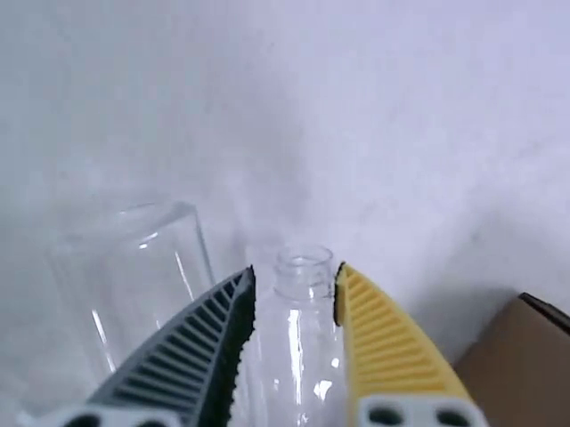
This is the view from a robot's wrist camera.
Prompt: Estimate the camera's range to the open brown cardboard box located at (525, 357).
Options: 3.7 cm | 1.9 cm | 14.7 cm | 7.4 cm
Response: 14.7 cm

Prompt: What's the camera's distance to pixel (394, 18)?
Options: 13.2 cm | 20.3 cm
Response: 13.2 cm

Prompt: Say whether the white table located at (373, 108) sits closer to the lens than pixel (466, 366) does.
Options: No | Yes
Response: Yes

